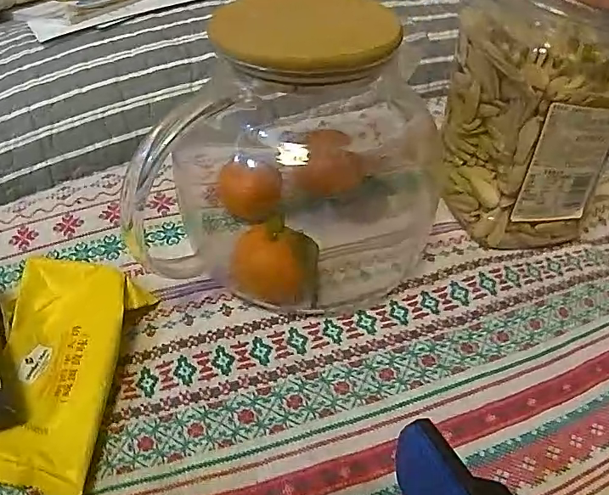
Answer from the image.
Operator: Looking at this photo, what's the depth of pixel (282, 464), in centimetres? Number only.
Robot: 19.8
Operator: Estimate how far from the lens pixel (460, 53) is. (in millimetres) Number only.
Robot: 273
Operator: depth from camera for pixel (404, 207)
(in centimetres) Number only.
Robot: 23.8
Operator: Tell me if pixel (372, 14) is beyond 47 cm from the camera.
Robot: Nope.
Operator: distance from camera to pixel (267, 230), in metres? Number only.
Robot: 0.233
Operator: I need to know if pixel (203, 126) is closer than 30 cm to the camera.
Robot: Yep.
